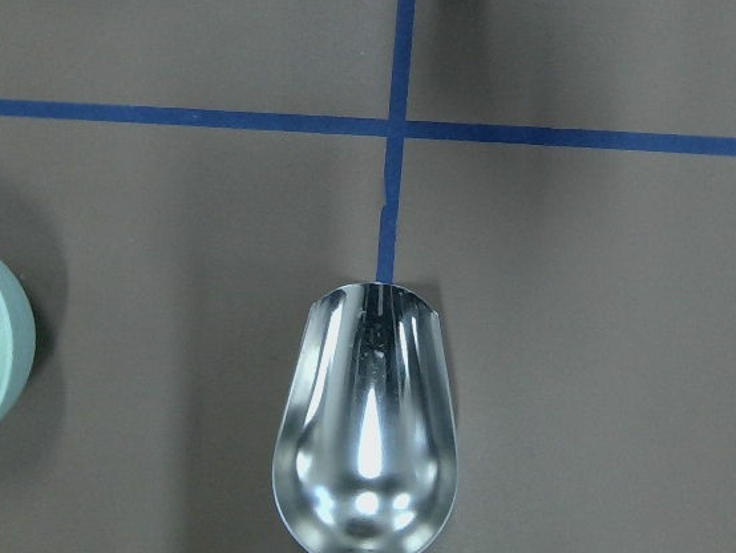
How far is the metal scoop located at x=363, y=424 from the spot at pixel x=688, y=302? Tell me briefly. Estimated: 7.7 in.
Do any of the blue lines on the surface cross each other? Yes, they do.
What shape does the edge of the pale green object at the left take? A smooth, rounded curve.
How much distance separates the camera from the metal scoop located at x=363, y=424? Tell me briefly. Estimated at 13.0 in.
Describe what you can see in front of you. A shiny metal scoop-like object lies on a plain grey surface marked with crossing blue lines. Part of a pale green object with a rounded edge shows at the left, and soft shadows fall across the surface.
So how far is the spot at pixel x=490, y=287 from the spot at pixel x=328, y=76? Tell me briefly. Estimated: 6.1 in.
